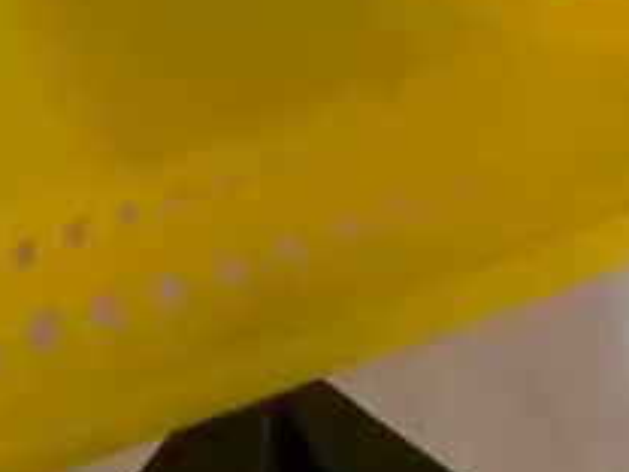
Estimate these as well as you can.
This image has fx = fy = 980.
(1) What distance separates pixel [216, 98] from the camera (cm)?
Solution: The depth is 15.9 centimeters.
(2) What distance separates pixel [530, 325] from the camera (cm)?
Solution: The depth is 17.1 centimeters.
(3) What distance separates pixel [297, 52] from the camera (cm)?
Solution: The depth is 16.0 centimeters.
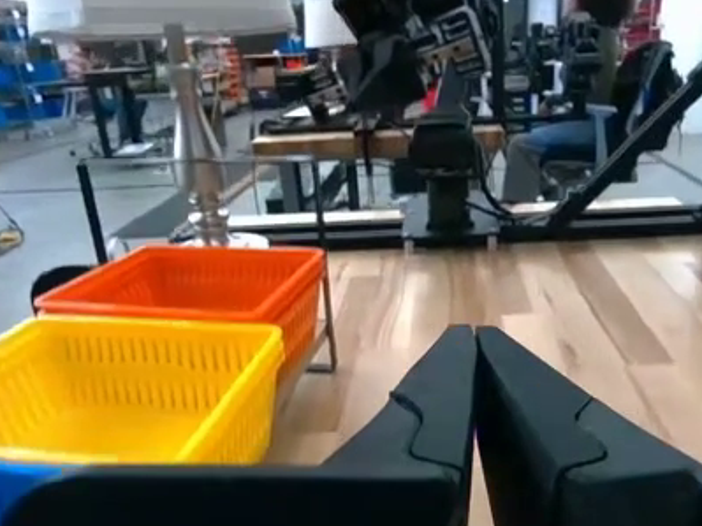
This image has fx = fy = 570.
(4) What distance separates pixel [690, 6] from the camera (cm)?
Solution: The depth is 390.9 centimeters.
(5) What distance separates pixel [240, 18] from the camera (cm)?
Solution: The depth is 56.2 centimeters.
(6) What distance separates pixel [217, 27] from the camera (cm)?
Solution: The depth is 55.0 centimeters.
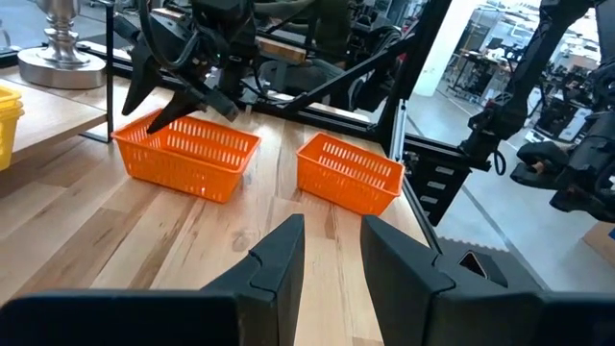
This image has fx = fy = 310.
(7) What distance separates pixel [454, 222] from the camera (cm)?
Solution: The depth is 235.0 centimeters.
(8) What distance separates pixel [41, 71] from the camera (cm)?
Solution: The depth is 52.0 centimeters.
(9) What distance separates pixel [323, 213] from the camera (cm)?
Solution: The depth is 43.5 centimeters.
